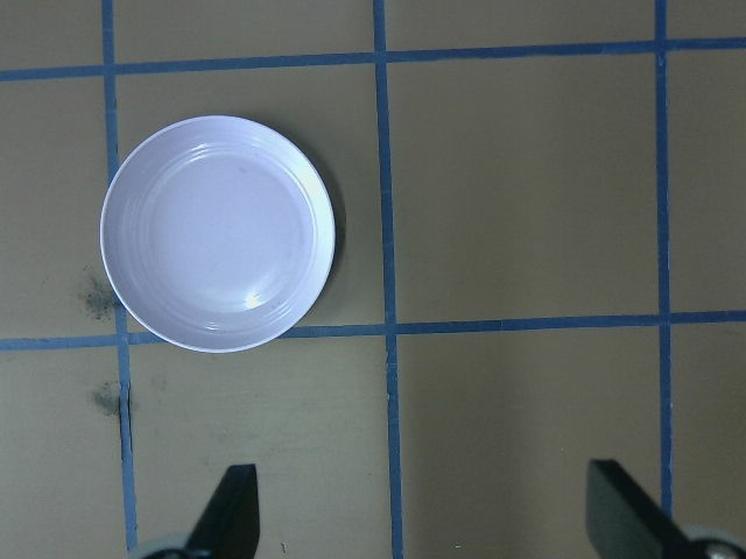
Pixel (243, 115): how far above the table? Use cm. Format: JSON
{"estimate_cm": 0.0}
